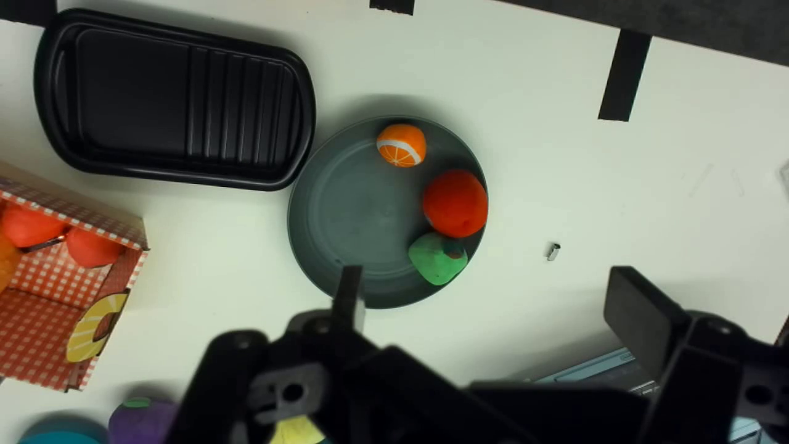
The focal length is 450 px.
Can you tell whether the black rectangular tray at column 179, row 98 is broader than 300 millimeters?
nope
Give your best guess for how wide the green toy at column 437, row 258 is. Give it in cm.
6.7 centimeters
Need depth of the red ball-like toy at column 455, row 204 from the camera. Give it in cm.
Roughly 51.4 centimeters.
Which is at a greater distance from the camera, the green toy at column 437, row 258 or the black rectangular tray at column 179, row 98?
My answer is the green toy.
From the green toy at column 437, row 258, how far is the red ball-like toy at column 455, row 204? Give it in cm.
Around 7.0 centimeters, point to point.
